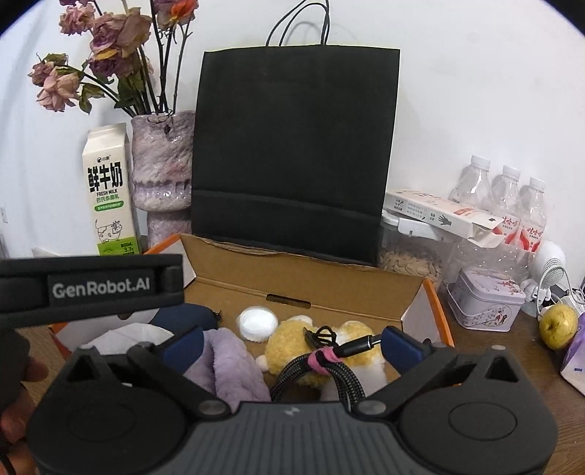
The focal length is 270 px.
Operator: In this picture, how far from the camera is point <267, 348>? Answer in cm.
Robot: 22.5 centimeters
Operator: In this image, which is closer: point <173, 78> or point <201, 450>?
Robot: point <201, 450>
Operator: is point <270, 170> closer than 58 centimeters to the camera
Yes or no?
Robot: yes
